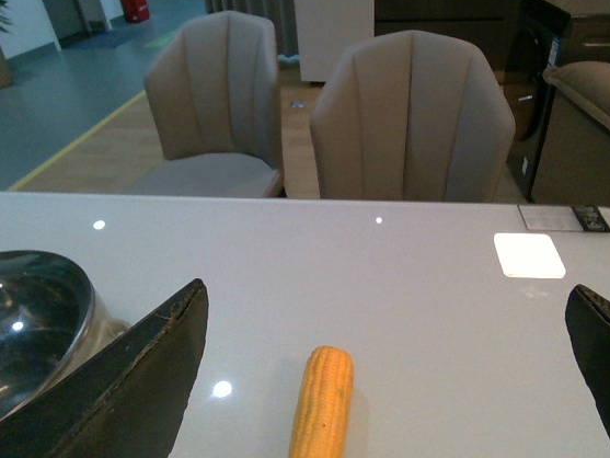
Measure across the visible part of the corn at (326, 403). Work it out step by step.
True size ≈ 4.7 cm
Opposite edges: (298, 400), (348, 407)
Apparent size = sqrt((348 - 298)^2 + (407 - 400)^2) = 50 px
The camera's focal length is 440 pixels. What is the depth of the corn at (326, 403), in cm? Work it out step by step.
Depth = focal length * true size / apparent size = 440 * 4.7 / 50 = 41.4 cm
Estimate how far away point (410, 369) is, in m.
0.492
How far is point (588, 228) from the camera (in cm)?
71.7
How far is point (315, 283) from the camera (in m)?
0.620
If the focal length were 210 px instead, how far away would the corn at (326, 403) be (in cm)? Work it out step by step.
Depth = focal length * true size / apparent size = 210 * 4.7 / 50 = 19.7 cm
